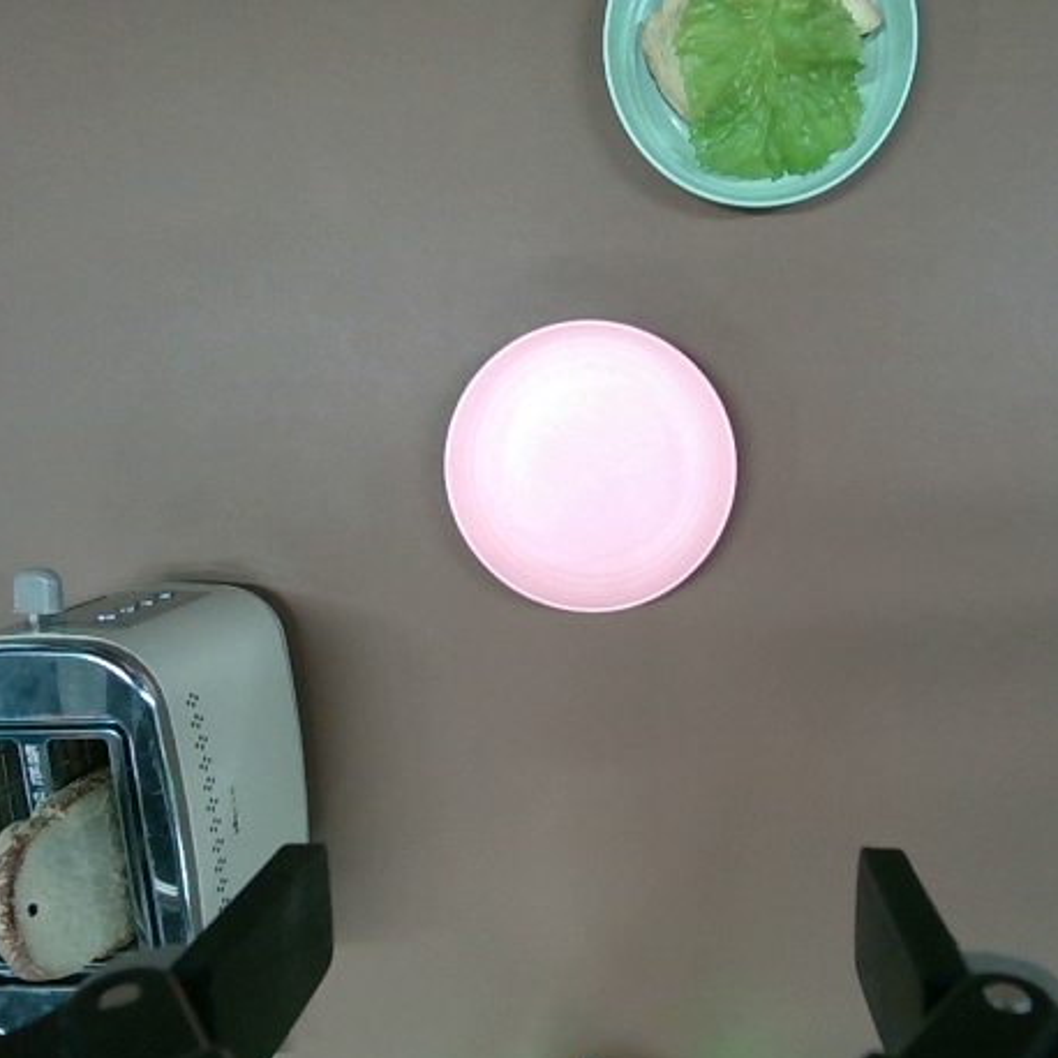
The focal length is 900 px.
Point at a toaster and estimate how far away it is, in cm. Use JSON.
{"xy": [158, 687], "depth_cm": 48.7}
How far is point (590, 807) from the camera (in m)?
0.67
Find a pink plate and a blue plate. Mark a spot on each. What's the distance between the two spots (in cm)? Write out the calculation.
Pink plate: pixel (587, 437), depth ≈ 61.5 cm
Blue plate: pixel (890, 51), depth ≈ 54.9 cm
Difference in the image plane ≈ 29.9 cm
Depth difference = 61.5 - 54.9 = 6.6 cm
Total distance = √(difference in the image plane² + depth difference²) = √(29.9² + 6.6²) = 30.6 cm
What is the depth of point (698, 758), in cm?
65.6
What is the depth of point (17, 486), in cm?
63.5
